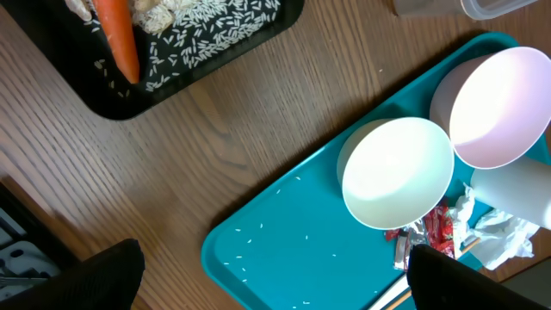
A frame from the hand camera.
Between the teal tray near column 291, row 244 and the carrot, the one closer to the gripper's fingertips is the carrot.
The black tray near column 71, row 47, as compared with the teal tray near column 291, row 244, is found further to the left in the image.
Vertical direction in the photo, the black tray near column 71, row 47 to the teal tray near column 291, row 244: down.
